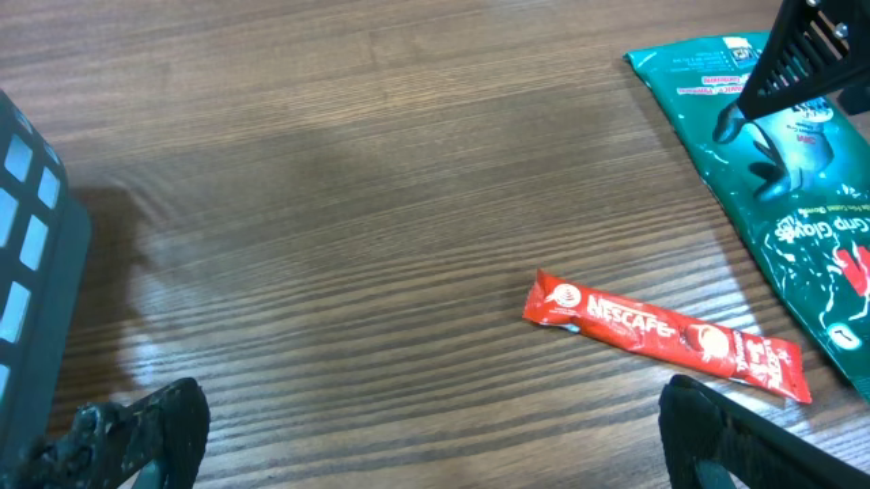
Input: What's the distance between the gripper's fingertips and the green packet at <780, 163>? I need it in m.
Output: 0.323
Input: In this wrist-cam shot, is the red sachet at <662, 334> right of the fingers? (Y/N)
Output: Y.
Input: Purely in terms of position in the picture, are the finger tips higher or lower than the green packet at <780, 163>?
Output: Lower.
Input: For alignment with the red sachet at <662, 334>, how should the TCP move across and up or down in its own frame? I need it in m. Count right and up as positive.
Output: [0.126, -0.080]
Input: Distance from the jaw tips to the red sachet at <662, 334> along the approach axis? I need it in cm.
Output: 12.7
